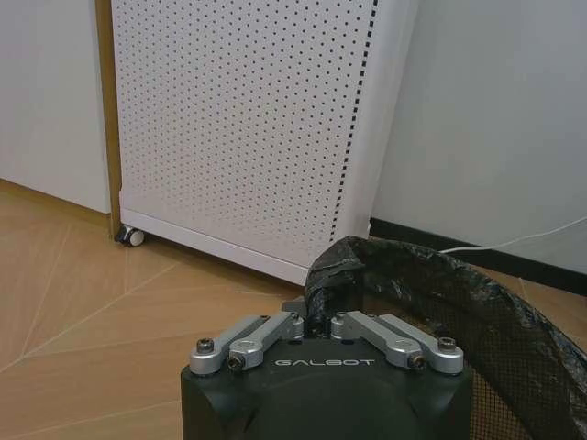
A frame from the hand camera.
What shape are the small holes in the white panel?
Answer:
The small holes are round.
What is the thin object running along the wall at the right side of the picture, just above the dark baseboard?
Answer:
A white cable
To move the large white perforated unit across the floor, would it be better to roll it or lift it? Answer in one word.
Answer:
Roll
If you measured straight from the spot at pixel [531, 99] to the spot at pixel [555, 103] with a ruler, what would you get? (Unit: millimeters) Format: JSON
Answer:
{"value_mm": 51}
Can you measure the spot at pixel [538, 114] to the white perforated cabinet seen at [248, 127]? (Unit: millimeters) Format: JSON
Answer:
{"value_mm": 724}
